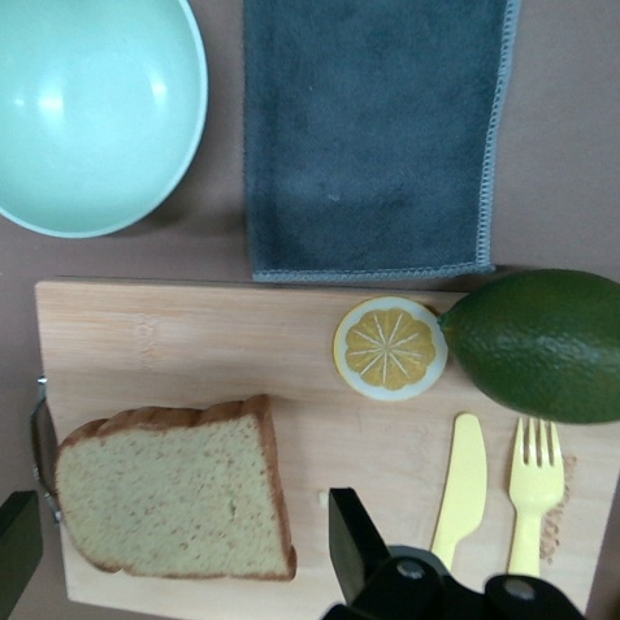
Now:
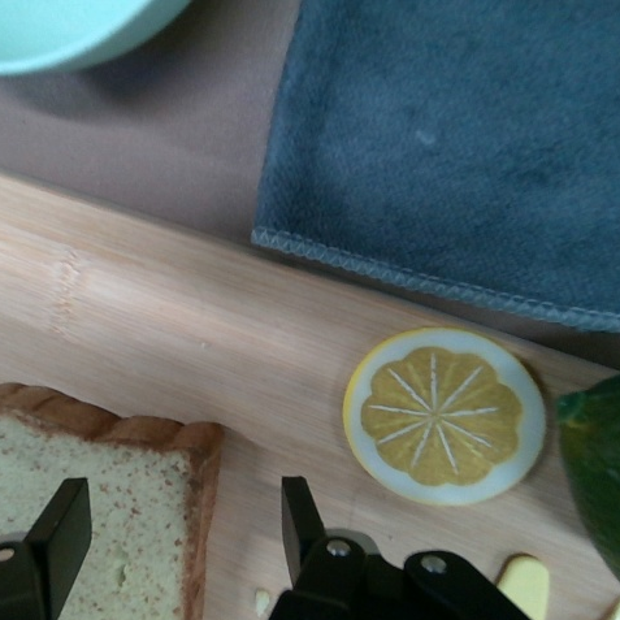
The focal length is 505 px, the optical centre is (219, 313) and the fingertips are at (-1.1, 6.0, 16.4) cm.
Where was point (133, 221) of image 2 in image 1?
[180, 288]
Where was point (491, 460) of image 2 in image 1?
[425, 364]
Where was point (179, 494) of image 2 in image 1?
[254, 441]
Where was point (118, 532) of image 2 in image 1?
[223, 479]
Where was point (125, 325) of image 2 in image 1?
[190, 351]
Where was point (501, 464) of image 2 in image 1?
[430, 364]
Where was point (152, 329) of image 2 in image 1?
[208, 348]
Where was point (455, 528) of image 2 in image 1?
[420, 410]
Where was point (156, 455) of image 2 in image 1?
[235, 422]
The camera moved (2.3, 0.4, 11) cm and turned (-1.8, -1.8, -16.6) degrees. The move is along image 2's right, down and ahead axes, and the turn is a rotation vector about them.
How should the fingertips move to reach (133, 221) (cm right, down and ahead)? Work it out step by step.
Same point in image 1: (180, 288)
Lens distortion: small
Without the rotation = (180, 288) rotated by (1.8, 1.8, 16.6) degrees = (207, 265)
Parallax in x = 207 - 133 = 74 px
Pixels from centre = 207 - 219 = -12 px
Depth = (focal length × move right - pixels from centre × move ahead) / parallax = (505 × 2.3 - (-12) × 11) / 74 = (1161.5 - (-132)) / 74 = 1293.5 / 74 = 17.5 cm
Right of the camera = (x - centre x) × depth / focal length = (133 - 219) × 17.5 / 505 = -3.0 cm
Down from the camera = (y - centre y) × depth / focal length = (221 - 313) × 17.5 / 505 = -3.2 cm
Offset = (right, down, depth) - fingertips = (-3.0, -3.2, 17.5) - (-1.1, 6.0, 16.4) = (-1.9, -9.2, 1.1) cm
Would the fingertips close on that exact spot? no
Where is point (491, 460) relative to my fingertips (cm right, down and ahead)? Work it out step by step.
Same point in image 1: (425, 364)
Lens distortion: small
Without the rotation = (425, 364) rotated by (1.8, 1.8, 16.6) degrees = (421, 408)
Parallax in x = 421 - 491 = -70 px
Pixels from centre = 421 - 219 = 202 px
Depth = (focal length × move right - pixels from centre × move ahead) / parallax = (505 × 2.3 - 202 × 11) / (-70) = (1161.5 - 2222) / (-70) = -1060.5 / (-70) = 15.2 cm
Right of the camera ≈ 8.4 cm
Down from the camera ≈ 4.4 cm
Offset = (right, down, depth) - fingertips = (8.4, 4.4, 15.2) - (-1.1, 6.0, 16.4) = (9.5, -1.6, -1.2) cm
Would the fingertips close on that exact spot? no
